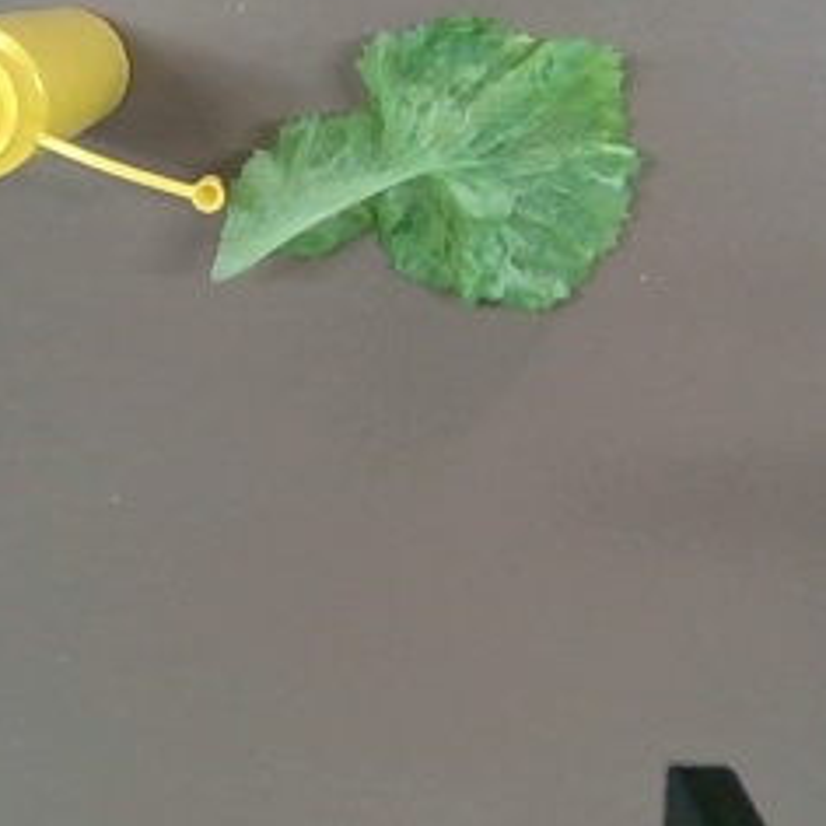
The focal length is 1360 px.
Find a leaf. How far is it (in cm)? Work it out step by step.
Pixel: (488, 166)
Endpoints: (276, 140), (635, 175)
Apparent size = sqrt((635 - 276)**2 + (175 - 140)**2) = 361 px
True size ~ 14.2 cm
Distance from the camera = focal length * true size / apparent size = 1360 * 14.2 / 361 = 53.5 cm
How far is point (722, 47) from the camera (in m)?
0.531
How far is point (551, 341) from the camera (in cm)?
56.5
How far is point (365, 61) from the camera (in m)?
0.530
